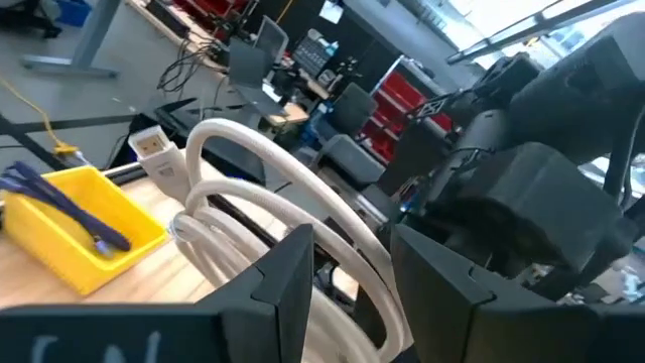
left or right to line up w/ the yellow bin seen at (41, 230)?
left
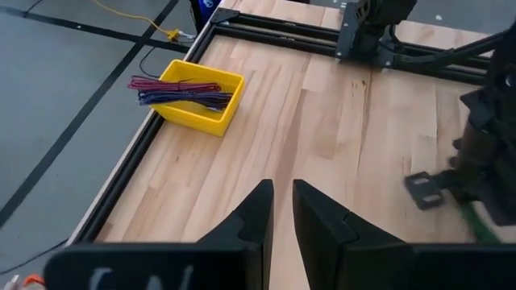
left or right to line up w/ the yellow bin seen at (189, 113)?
left
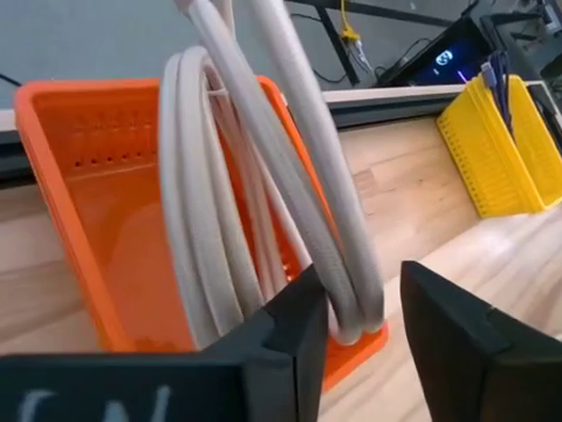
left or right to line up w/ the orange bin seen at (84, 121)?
left
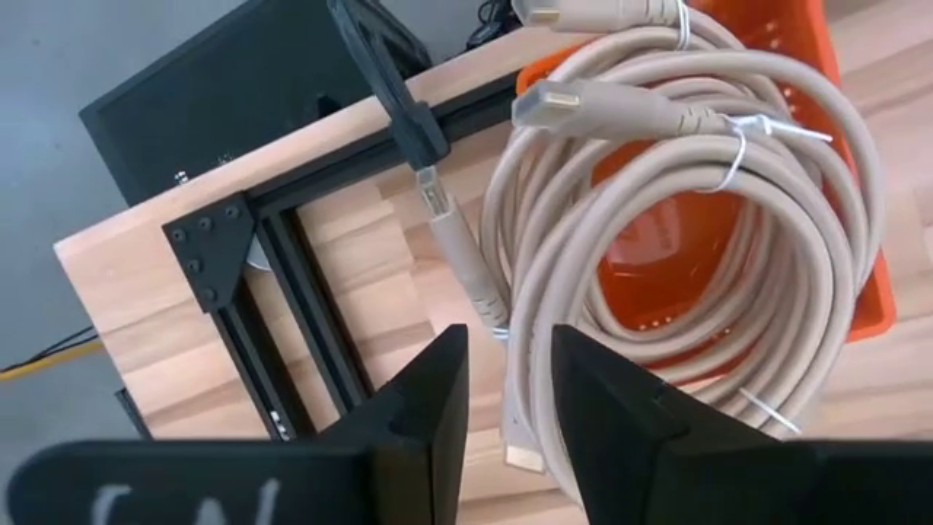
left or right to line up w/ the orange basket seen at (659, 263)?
right
